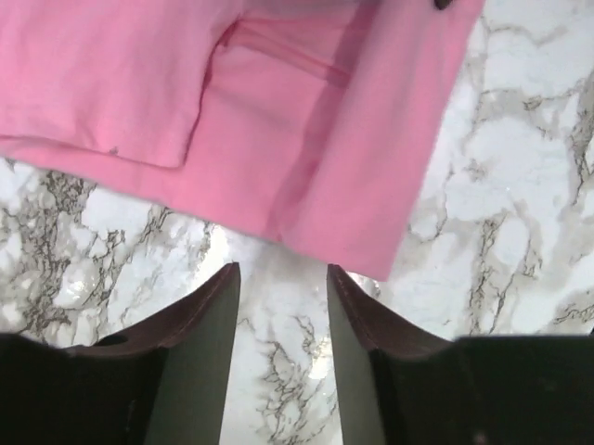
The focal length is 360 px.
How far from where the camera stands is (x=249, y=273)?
0.25 m

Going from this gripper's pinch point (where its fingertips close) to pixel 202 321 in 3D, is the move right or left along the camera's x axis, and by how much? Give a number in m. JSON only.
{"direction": "left", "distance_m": 0.017}

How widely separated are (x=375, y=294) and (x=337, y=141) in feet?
0.38

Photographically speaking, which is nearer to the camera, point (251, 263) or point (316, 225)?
point (316, 225)

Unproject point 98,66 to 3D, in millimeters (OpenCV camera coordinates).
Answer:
(-123, -98, 220)

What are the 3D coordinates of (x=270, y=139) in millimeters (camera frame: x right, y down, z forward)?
(-19, -57, 239)

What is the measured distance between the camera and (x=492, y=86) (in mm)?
250

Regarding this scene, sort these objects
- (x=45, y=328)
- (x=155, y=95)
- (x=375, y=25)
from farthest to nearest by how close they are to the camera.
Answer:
(x=45, y=328) → (x=155, y=95) → (x=375, y=25)

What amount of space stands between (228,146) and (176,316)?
165 millimetres

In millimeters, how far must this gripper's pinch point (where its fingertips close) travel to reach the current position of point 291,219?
88

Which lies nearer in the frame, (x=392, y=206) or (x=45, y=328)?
(x=392, y=206)

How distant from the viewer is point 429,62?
21.9 centimetres

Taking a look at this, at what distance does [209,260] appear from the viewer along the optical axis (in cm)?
25.1

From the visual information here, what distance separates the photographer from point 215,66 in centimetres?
22.9

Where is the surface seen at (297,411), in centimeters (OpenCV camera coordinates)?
(-0.2, 13.7, 26.8)

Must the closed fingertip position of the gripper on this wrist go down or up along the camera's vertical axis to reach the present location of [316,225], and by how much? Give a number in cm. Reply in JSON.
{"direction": "up", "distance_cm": 1.9}

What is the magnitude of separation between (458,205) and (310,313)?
131mm

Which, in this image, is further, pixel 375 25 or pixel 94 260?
pixel 94 260

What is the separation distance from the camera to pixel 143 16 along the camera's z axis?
0.22 m

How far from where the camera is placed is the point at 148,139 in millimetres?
230

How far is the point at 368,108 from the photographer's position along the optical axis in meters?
0.21

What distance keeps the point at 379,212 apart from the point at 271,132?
3.44 inches

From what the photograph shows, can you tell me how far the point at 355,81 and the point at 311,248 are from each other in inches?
3.99

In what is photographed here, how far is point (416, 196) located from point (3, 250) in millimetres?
275

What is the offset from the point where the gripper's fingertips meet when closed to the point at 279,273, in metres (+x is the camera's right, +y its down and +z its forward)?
(-0.007, 0.014, 0.106)

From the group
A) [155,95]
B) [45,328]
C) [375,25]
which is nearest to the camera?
[375,25]

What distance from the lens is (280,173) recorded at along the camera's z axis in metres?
0.24
